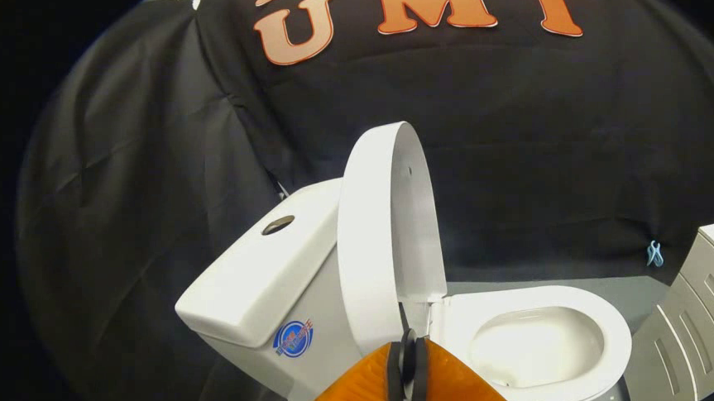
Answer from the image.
### In terms of distance from the camera, does the blue sticker at (294, 339) exceed point (562, 307)?
No.

### distance from camera to point (479, 170)?
91.2 cm.

### Is the black cloth wall at (532, 161) nearer to the camera than the seat at (540, 339), or the other way round?
The seat.

### What's the range from the camera to point (233, 255)?
31.5 cm.

### is point (277, 90) behind point (290, 367) depth-wise
Yes.

### Would point (207, 89) be farther from the viewpoint than point (447, 374)?
Yes.

### What's the as-the-crow-flies distance from the black cloth wall at (532, 161) to the blue sticker at (294, 339)?
96.2 cm.

### Not the pixel distance, the real one: how far is the seat at (540, 339) from point (479, 170)?
68.8 cm.

